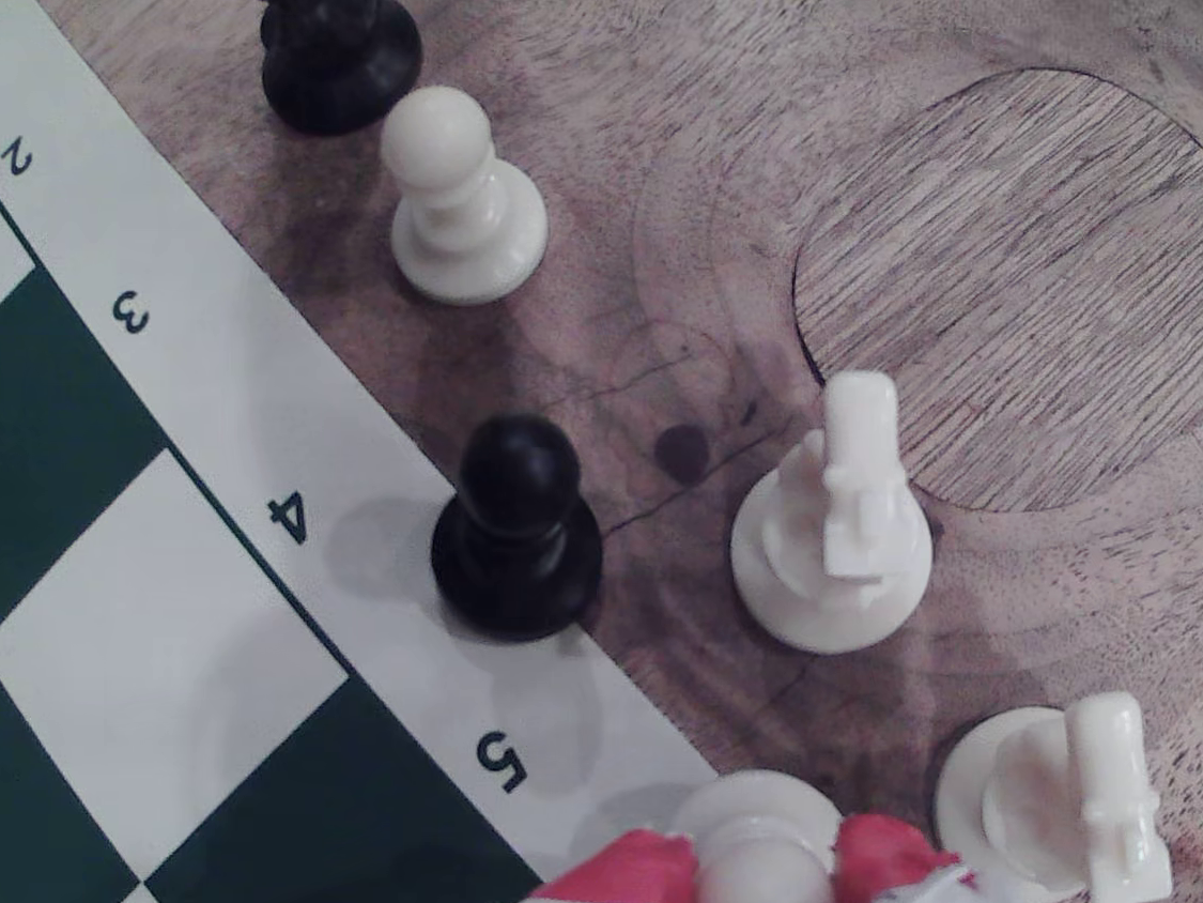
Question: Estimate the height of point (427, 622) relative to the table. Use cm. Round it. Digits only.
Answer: 0

